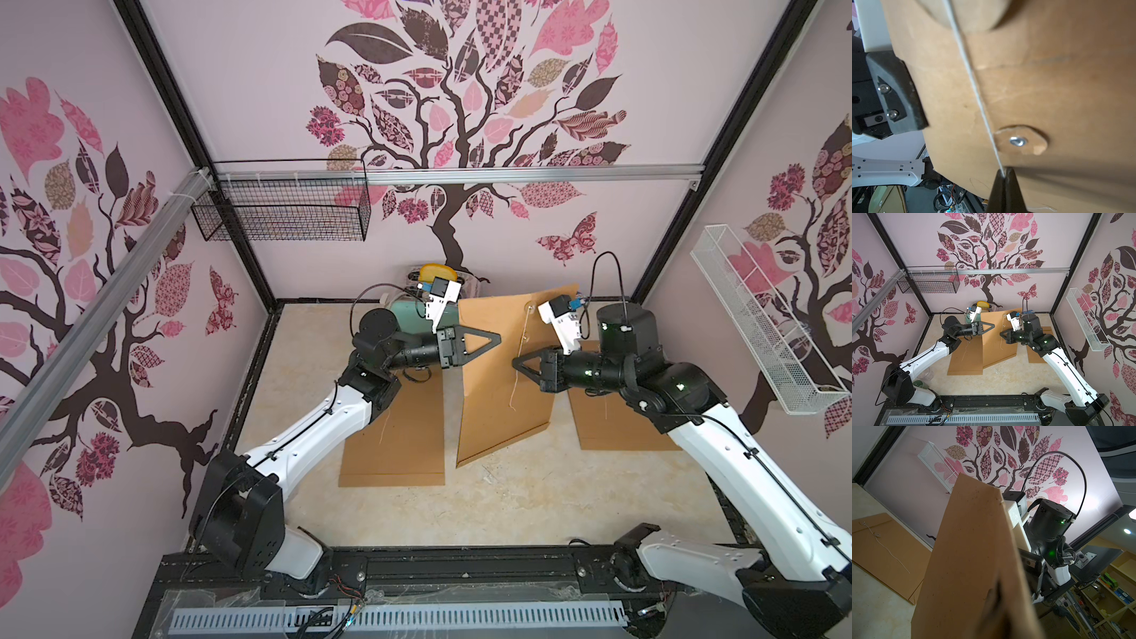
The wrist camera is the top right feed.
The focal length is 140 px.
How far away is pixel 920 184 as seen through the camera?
0.484m

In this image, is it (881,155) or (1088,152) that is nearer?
(1088,152)

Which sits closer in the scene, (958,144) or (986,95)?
(986,95)

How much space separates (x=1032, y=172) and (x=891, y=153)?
84.9 cm

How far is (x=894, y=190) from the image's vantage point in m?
0.790

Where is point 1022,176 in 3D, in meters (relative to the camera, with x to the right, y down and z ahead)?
(0.020, 0.045, 0.097)

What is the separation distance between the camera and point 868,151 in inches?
26.61

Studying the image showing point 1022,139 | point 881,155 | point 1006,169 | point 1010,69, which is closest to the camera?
point 1010,69

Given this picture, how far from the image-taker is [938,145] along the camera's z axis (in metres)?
0.110

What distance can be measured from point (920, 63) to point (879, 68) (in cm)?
5.6

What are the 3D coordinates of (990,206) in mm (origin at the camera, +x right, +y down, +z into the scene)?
(-1, 43, 67)

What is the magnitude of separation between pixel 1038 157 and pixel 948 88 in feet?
0.186

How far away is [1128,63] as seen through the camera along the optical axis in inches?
1.25

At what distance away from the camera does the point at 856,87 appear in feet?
0.393

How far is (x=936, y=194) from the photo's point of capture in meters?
0.624

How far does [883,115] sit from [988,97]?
132mm

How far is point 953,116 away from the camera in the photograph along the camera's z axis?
0.252 feet

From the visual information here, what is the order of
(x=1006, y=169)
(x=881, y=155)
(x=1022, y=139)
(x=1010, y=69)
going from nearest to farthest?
(x=1010, y=69), (x=1022, y=139), (x=1006, y=169), (x=881, y=155)

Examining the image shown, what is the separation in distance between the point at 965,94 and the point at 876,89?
0.097 metres

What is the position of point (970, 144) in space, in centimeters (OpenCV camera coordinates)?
(-1.4, 2.2, 8.9)

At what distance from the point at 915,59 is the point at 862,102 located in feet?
0.317

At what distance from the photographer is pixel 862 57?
11.6 cm

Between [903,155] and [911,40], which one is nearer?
[911,40]
